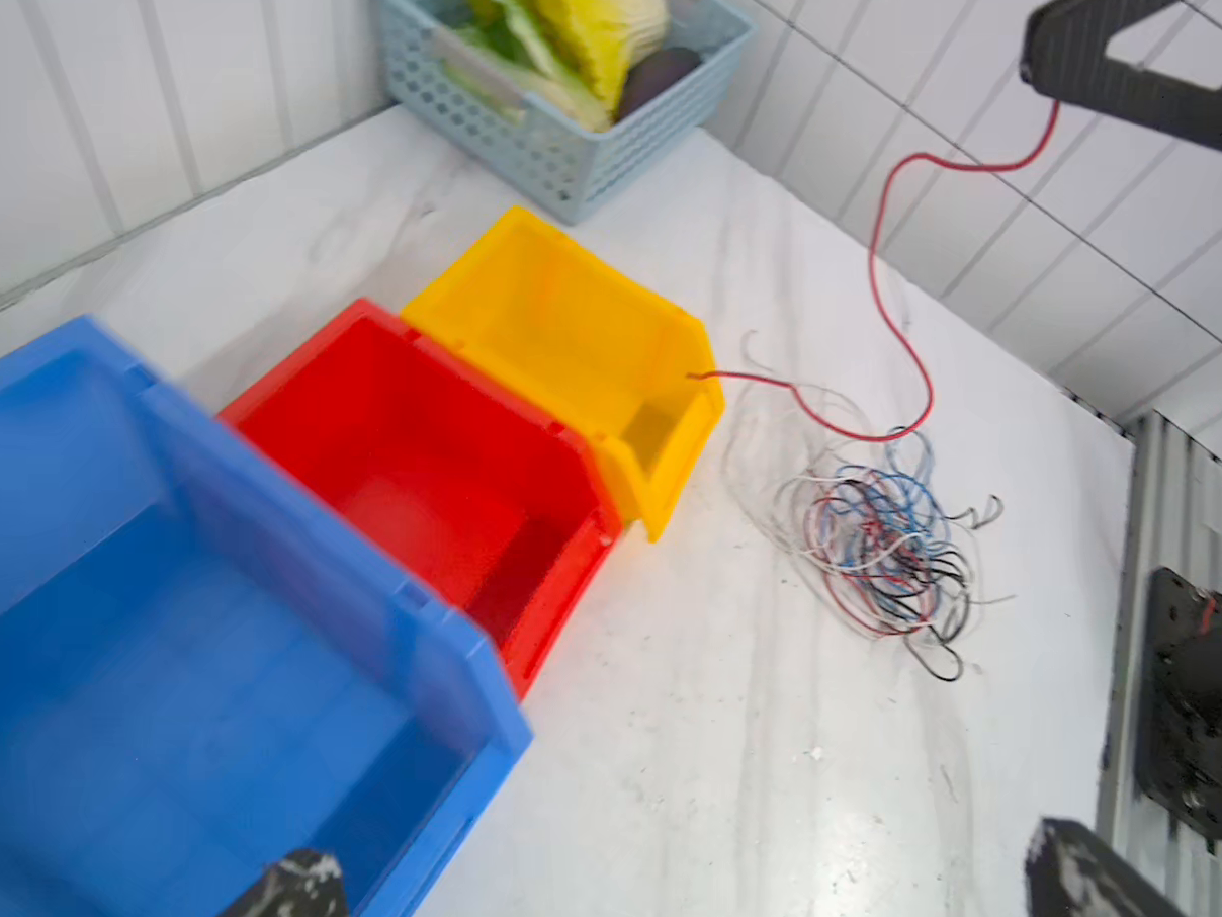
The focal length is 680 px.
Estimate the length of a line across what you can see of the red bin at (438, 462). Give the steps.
Actual size ≈ 18.1 cm
Edges: (308, 340), (580, 595)
Size in the image = √((580 − 308)² + (595 − 340)²) = 373 px
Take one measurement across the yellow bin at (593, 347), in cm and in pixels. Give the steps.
Actual size ≈ 17.8 cm
Edges: (472, 247), (698, 454)
Size in the image = √((698 − 472)² + (454 − 247)²) = 306 px
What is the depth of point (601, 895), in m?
0.330
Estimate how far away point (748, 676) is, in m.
0.410
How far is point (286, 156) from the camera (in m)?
0.485
